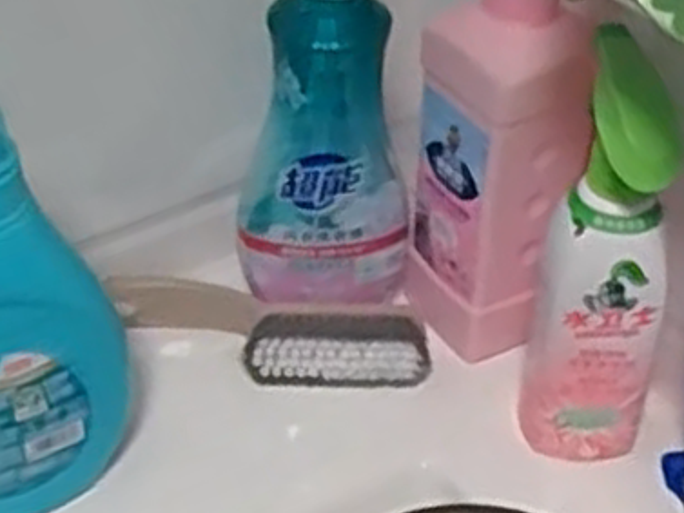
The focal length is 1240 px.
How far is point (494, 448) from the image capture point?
0.720 meters

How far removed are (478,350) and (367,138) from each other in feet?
0.494

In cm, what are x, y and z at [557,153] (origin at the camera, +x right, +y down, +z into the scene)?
(11.8, -5.7, 67.9)

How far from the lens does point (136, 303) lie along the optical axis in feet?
2.505

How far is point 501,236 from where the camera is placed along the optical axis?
0.715 m

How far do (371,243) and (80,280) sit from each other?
0.205 m

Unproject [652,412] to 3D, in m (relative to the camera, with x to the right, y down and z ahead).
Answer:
(0.179, 0.089, 0.732)

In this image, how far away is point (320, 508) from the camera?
0.685 meters

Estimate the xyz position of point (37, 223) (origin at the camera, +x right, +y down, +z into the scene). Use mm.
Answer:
(-140, -15, 568)

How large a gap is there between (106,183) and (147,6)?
0.373ft

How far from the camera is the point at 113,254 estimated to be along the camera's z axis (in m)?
0.784

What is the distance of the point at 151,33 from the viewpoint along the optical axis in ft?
2.440

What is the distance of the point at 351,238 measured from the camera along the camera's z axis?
2.392 ft

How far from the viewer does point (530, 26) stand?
654mm

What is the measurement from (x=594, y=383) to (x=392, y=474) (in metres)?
0.124

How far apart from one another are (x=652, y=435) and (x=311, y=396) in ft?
0.652

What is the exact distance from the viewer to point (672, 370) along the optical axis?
727 millimetres

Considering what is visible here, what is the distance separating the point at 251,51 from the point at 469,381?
24.1 centimetres
